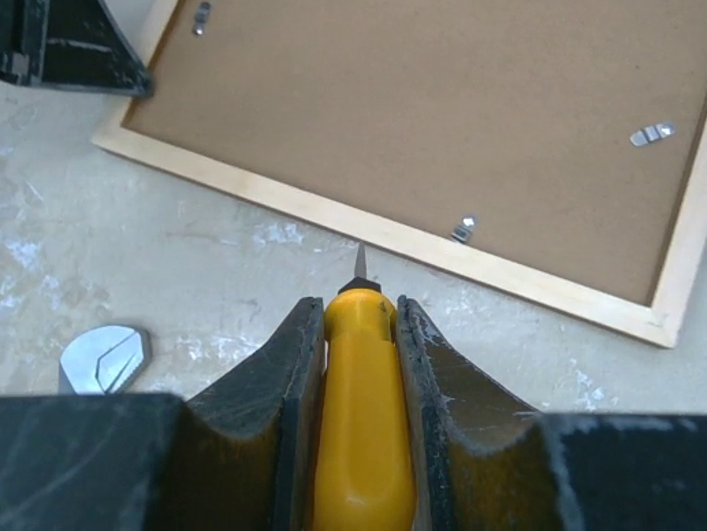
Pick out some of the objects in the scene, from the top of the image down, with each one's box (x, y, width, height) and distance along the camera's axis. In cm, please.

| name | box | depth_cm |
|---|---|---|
| small silver metal piece | [630, 123, 44, 23] | 30.8 |
| small silver metal piece | [59, 326, 90, 68] | 32.5 |

